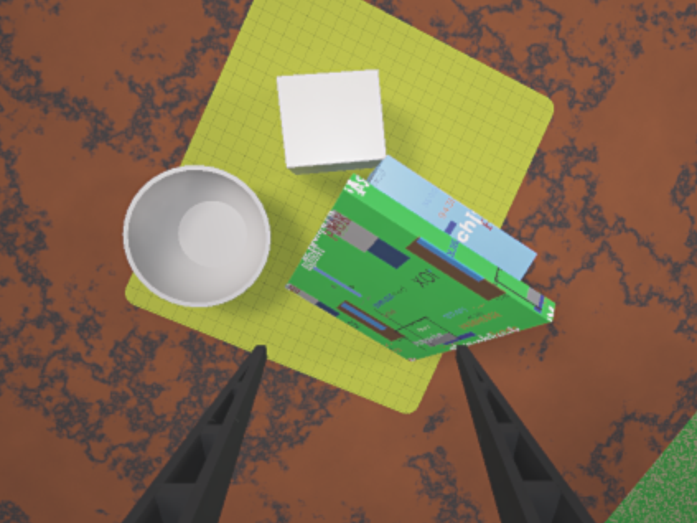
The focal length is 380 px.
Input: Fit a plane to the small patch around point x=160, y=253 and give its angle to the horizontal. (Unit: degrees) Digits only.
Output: 52
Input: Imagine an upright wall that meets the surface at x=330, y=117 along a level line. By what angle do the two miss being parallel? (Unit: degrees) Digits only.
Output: 90
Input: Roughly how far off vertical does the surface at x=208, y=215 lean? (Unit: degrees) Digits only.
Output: 90
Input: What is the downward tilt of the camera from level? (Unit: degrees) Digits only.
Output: 82
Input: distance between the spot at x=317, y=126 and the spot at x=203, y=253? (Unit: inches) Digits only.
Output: 5
